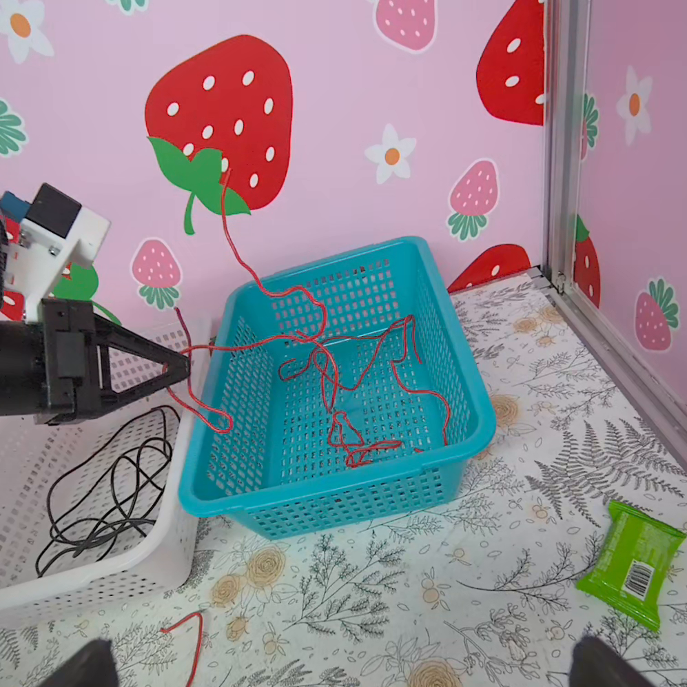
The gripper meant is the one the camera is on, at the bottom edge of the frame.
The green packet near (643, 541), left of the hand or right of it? right
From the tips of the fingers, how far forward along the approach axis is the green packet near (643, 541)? 0.211 m
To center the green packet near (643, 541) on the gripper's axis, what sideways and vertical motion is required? 0.226 m right; 0.155 m down
